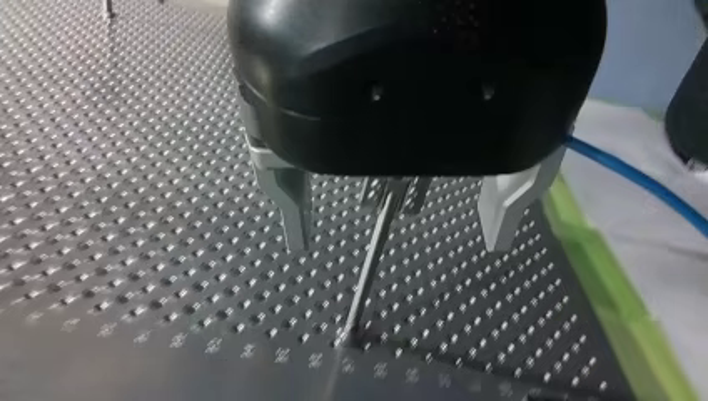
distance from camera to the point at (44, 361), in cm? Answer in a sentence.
The point at (44, 361) appears at a camera distance of 26.6 cm.
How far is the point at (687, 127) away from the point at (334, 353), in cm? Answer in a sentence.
A straight line from the point at (687, 127) to the point at (334, 353) would be 74.9 cm long.
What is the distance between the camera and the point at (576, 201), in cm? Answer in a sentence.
In camera coordinates, the point at (576, 201) has a depth of 54.3 cm.
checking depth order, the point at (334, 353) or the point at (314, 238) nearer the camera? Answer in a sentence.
Of the two, the point at (334, 353) and the point at (314, 238), the one nearest the camera is the point at (334, 353).
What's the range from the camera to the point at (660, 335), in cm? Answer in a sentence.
The z-distance from the camera to the point at (660, 335) is 39.2 cm.
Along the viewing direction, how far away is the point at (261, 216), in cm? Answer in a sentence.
The point at (261, 216) has a depth from the camera of 40.3 cm.
